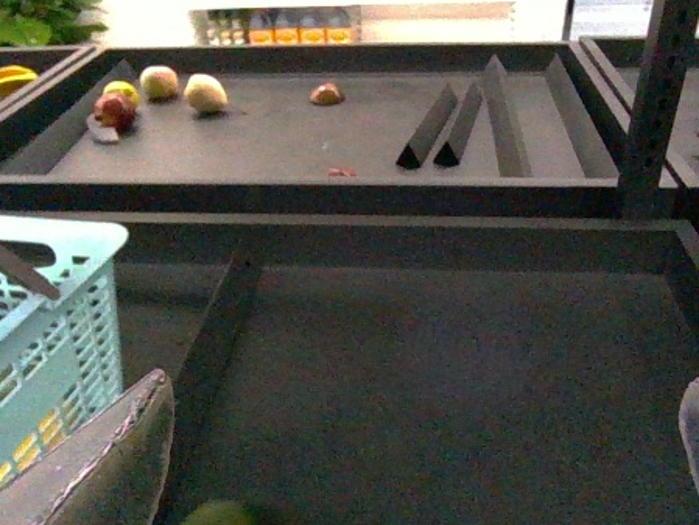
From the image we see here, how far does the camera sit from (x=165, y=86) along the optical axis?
4.789ft

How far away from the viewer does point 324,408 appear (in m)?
0.649

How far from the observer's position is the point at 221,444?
614 mm

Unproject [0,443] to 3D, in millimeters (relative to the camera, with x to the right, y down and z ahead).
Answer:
(-228, 118, 413)

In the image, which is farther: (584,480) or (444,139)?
(444,139)

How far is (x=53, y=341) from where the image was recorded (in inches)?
18.47

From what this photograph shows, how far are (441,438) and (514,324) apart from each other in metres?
0.202

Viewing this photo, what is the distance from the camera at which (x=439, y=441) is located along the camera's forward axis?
60.4 cm

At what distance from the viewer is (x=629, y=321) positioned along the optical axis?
739mm

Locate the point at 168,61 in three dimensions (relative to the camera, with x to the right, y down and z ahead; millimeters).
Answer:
(-465, -519, 1612)

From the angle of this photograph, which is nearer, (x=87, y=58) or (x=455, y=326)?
(x=455, y=326)

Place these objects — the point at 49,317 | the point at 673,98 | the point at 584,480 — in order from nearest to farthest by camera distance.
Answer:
the point at 49,317
the point at 584,480
the point at 673,98

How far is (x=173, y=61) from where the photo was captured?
1.611m

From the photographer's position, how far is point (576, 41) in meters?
1.424

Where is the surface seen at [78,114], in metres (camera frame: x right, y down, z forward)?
(-0.583, -0.319, 1.354)

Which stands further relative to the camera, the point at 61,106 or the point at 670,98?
the point at 61,106

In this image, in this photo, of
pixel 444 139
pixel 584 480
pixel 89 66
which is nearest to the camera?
pixel 584 480

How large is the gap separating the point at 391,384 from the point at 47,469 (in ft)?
2.012

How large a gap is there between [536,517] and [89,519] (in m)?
0.530

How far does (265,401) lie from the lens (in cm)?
66.1

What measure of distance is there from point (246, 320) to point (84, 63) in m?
1.046

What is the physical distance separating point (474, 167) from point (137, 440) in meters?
1.049

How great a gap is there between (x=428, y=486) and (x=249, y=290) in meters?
0.369
